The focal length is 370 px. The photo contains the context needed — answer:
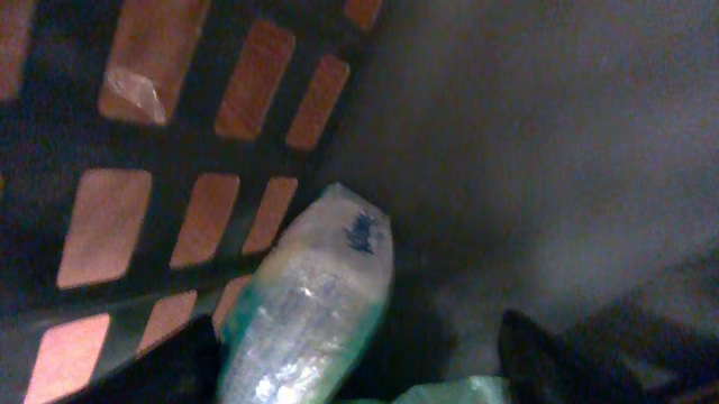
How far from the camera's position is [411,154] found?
12.0 cm

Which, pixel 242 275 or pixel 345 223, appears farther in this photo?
pixel 242 275

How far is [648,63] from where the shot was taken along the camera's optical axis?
0.09 metres

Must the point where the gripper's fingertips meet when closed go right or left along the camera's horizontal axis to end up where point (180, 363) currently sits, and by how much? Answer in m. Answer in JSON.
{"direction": "left", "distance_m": 0.037}

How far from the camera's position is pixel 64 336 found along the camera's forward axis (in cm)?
7.9

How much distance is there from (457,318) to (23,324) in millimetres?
110

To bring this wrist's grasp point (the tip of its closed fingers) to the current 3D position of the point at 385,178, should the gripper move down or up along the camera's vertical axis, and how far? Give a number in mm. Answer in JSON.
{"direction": "up", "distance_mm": 42}

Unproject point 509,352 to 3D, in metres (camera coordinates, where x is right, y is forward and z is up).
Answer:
(0.035, 0.086, -0.036)

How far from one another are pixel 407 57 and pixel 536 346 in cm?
8.8

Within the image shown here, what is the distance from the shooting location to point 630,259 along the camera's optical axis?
0.10 meters

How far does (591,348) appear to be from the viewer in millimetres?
104

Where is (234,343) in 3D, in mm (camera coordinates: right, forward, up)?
(-29, 84, -32)

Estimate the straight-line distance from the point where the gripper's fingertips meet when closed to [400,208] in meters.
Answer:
0.04

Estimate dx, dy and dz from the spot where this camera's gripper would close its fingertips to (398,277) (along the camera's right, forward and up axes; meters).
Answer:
(0.014, 0.031, 0.008)

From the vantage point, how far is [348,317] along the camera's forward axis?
8.3 centimetres

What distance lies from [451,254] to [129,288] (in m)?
0.09

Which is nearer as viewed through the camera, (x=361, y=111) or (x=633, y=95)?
(x=633, y=95)

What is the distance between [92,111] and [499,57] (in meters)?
0.10

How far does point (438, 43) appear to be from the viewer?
4.43 inches

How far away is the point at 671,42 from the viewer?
0.09 m

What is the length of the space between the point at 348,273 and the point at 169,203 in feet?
0.14

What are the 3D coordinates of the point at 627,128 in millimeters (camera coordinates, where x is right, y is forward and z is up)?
(71, 96, 20)

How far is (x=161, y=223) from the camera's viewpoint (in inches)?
3.31

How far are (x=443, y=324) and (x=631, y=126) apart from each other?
0.263 feet
